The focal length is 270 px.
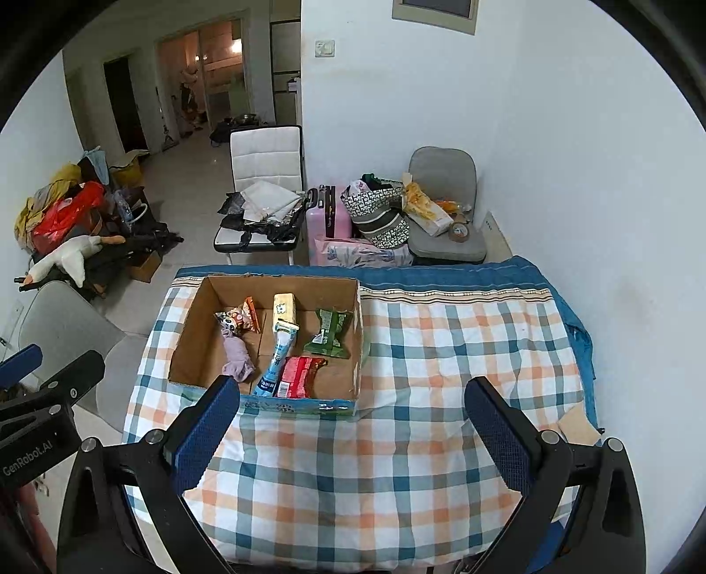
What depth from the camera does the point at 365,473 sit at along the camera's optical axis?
40.2 cm

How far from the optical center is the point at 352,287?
1.806 feet

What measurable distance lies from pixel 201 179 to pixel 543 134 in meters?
2.971

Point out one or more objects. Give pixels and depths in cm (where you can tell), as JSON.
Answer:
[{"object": "open cardboard box", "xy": [188, 326], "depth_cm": 45.4}, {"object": "lilac sock", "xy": [236, 353], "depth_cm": 48.4}, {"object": "blue tube", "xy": [278, 357], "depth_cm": 47.2}, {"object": "white wall", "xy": [596, 198]}, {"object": "red pack", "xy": [298, 377], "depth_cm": 47.3}, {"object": "green pack", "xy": [329, 333], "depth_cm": 50.9}]

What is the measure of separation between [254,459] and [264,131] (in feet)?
4.494

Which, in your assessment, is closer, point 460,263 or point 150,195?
point 460,263

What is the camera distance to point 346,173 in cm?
135.4

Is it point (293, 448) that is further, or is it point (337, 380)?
point (337, 380)

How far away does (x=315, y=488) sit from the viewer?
37.8cm

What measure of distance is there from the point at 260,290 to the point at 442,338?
1.338ft

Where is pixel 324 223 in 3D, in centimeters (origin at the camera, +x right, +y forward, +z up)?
(-12.9, 126.3, 36.6)

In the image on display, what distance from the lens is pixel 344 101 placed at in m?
1.030

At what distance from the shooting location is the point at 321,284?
544 mm

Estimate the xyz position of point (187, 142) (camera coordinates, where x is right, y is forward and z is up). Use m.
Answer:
(-2.600, 3.218, 2.499)

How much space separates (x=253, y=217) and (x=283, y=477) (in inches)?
45.12

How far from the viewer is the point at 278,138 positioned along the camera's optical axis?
3.813 ft

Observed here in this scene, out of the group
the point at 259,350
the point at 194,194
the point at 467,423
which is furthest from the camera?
the point at 194,194

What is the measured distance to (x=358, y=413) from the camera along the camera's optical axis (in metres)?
0.466
